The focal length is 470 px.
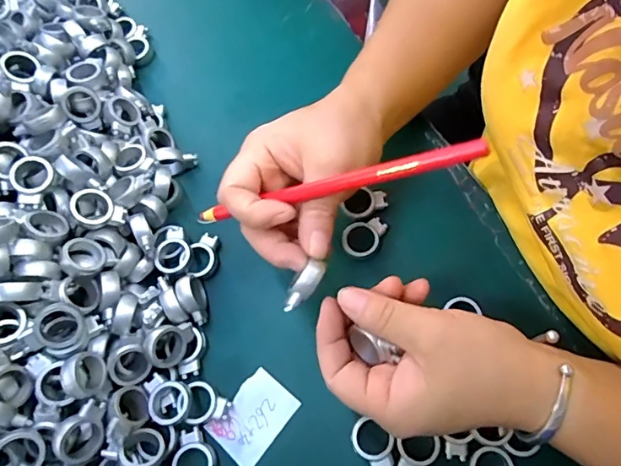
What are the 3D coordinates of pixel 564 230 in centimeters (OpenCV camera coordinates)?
(13.5, -0.2, 24.3)

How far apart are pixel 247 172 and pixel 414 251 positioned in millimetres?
137

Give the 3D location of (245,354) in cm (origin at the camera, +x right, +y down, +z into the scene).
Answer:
(-4.3, 8.2, 32.2)

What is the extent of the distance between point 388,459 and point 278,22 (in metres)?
0.363

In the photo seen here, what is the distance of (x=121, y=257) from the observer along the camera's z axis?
32.9 centimetres

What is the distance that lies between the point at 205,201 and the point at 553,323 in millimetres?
268

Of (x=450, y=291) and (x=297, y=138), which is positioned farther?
(x=450, y=291)

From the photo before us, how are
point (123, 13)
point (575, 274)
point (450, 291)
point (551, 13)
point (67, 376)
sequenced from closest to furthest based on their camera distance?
point (551, 13)
point (575, 274)
point (67, 376)
point (450, 291)
point (123, 13)

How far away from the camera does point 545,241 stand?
0.258 meters

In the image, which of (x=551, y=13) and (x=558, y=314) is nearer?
(x=551, y=13)

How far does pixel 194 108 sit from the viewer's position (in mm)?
408

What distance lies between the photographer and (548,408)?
8.39 inches

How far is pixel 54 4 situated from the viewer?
1.384 ft

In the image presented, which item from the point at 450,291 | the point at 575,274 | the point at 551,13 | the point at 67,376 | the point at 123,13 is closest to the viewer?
the point at 551,13

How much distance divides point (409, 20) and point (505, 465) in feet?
0.936

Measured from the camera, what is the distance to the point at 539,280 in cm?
31.2

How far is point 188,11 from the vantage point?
44.3 centimetres

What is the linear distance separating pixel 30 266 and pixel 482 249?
295 millimetres

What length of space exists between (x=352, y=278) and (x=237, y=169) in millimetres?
119

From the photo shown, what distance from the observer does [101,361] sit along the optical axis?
29.9 centimetres

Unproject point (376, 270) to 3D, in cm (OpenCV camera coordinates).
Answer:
(4.7, 2.7, 33.2)

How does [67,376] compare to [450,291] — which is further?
[450,291]

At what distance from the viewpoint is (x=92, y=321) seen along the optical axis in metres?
0.309
